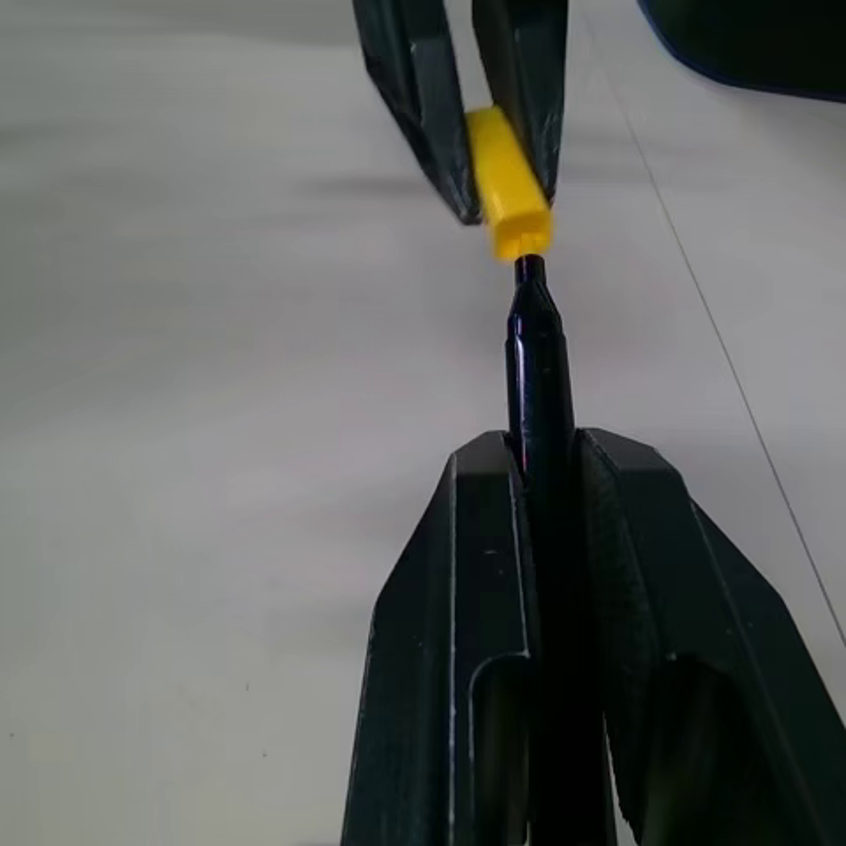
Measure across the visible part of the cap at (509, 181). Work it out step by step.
Physical size ≈ 1.0 cm
Edge pixels: (477, 190), (533, 175)
Size in pixels = √((533 − 477)² + (190 − 175)²) = 58 px
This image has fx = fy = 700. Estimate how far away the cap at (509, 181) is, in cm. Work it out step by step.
Distance from the camera = focal length × physical size / size in pixels = 700 × 1.0 / 58 = 12.1 cm
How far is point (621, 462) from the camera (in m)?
0.078
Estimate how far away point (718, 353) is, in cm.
30.5
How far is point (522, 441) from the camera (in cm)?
9.4
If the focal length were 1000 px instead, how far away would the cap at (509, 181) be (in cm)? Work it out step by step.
Distance from the camera = focal length × physical size / size in pixels = 1000 × 1.0 / 58 = 17.2 cm
